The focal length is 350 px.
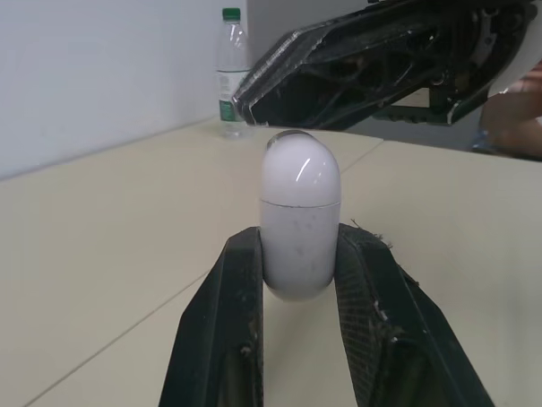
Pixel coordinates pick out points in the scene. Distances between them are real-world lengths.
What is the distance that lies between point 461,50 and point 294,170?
83 mm

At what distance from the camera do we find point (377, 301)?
65mm

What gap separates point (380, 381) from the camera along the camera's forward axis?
0.06 meters

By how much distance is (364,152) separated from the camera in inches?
25.68

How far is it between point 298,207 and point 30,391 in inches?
8.97

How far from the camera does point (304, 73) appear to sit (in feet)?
0.29

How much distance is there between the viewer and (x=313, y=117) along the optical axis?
96 millimetres

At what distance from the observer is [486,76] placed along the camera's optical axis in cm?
12.4

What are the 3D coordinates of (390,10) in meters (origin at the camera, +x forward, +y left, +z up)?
(0.099, -0.033, 0.054)

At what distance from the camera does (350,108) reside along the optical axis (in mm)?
101

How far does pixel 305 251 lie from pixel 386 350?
0.03 meters

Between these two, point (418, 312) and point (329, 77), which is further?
point (329, 77)

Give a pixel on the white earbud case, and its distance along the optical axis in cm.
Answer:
[296, 216], 8.1 cm

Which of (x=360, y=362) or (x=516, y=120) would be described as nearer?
(x=360, y=362)

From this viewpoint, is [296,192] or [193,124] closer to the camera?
[296,192]

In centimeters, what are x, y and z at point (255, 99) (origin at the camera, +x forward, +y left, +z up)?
(9.0, 0.4, 2.6)

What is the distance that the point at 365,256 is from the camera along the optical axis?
0.07 meters

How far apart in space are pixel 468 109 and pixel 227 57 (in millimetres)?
636
